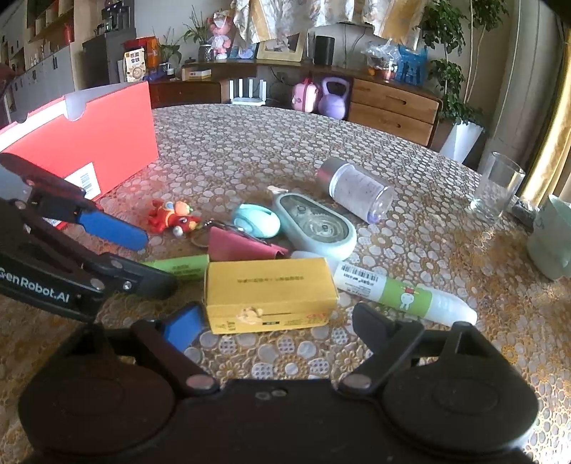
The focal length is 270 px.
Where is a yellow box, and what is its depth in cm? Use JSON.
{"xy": [269, 294], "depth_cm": 13.4}
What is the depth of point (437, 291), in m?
0.156
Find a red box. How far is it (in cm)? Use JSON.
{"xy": [89, 143], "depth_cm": 20.6}
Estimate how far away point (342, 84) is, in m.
1.323
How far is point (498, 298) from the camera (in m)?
0.174
